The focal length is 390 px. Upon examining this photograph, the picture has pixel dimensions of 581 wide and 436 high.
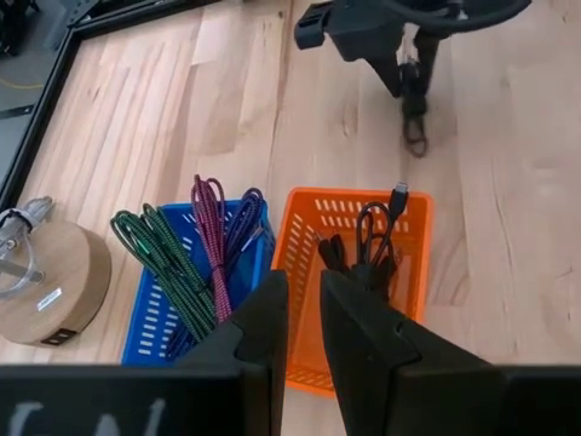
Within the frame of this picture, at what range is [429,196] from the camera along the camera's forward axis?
0.290 metres

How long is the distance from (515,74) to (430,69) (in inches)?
3.33

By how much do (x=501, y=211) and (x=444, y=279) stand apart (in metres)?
0.073

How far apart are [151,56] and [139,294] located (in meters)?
0.399

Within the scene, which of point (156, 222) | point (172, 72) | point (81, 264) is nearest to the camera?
point (156, 222)

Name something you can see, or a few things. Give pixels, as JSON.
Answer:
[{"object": "orange basket", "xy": [312, 313]}]

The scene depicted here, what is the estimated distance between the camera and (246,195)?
33.1 cm

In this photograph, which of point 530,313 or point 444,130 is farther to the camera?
point 444,130

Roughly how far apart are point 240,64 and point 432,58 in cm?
25.1

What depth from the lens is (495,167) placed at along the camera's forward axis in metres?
0.344

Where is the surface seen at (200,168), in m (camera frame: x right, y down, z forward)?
(-0.106, -0.057, 0.452)

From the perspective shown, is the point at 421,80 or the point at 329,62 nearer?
the point at 421,80

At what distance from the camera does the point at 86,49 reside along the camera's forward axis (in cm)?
64.6

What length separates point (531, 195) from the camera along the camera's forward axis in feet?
1.068

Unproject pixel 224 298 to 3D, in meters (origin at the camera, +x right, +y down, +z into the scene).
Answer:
(-0.053, 0.064, 0.310)

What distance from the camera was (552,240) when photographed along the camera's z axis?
12.12 inches

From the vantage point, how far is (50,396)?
34mm

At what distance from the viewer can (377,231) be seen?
32.5cm
